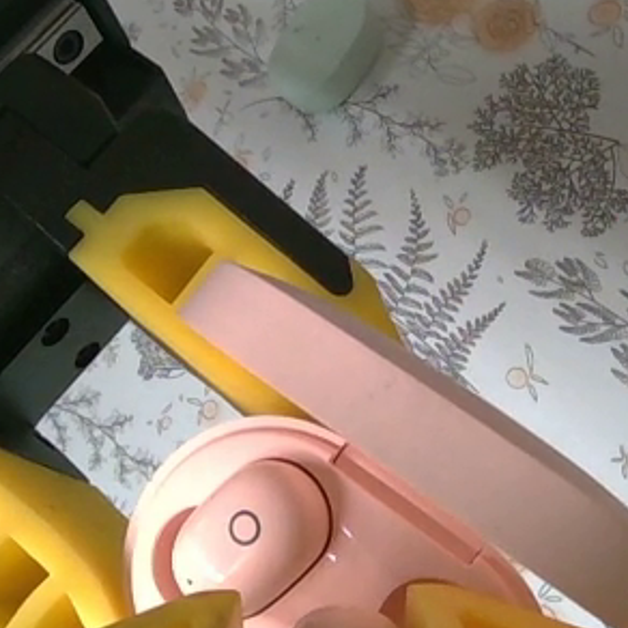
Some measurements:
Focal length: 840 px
Keeping the seated earbud at [239, 534] visible while masking the lid at [461, 448], from which side of the image should a card slide in: left or right?
=> Right.
From this camera angle, which side of the seated earbud at [239, 534] should you avoid searching to find the lid at [461, 448]: left or right?
=> Left.
